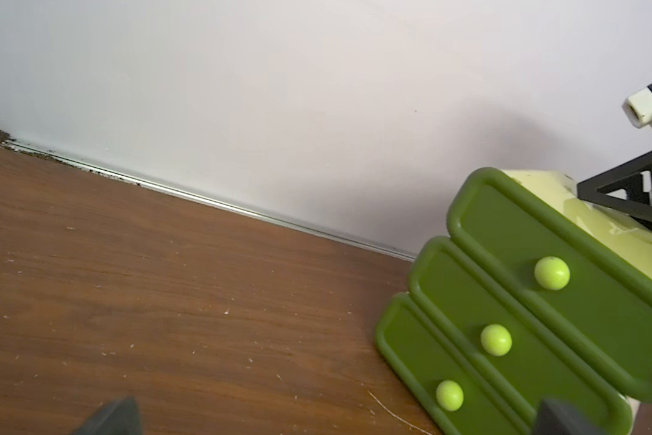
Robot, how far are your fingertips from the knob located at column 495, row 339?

about 296 mm

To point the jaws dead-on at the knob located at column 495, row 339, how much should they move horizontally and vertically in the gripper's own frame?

right: 142 mm and down: 181 mm

